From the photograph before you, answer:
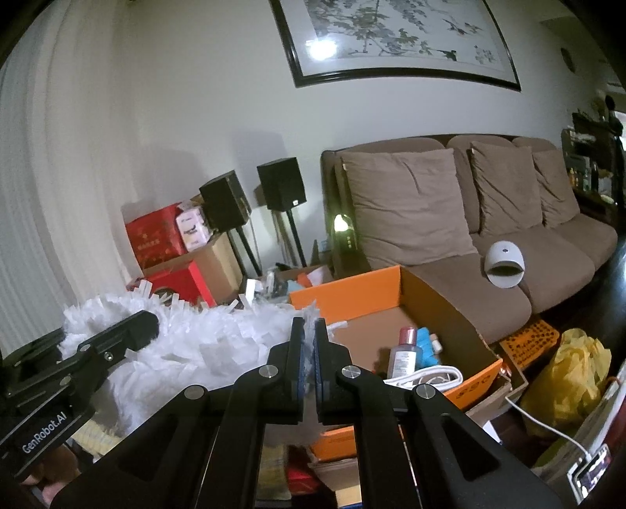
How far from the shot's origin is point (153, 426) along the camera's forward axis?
0.146 ft

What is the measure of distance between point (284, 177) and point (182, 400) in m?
1.017

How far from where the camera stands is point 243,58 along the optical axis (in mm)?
893

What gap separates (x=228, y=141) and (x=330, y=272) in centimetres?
83.6

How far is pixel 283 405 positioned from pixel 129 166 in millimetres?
1328

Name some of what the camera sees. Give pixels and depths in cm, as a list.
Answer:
- orange box (348, 289): 46.0 cm
- bottle (402, 352): 29.2 cm

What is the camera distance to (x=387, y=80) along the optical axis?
969mm

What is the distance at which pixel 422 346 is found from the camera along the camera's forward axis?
0.316 metres

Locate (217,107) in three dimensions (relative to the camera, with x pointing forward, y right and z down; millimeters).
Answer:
(1004, -462, -785)

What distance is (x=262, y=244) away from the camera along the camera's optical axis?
4.325ft

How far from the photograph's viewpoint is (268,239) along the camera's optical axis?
1.310 metres

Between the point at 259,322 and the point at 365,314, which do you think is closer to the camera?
the point at 259,322

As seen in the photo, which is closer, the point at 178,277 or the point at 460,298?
the point at 460,298

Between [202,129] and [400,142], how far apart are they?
1002mm

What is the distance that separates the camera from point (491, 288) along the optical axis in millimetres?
648

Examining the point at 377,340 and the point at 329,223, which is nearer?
the point at 377,340

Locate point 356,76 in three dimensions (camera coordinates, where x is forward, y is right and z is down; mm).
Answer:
(964, 254, -952)

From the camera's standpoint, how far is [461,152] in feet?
3.073
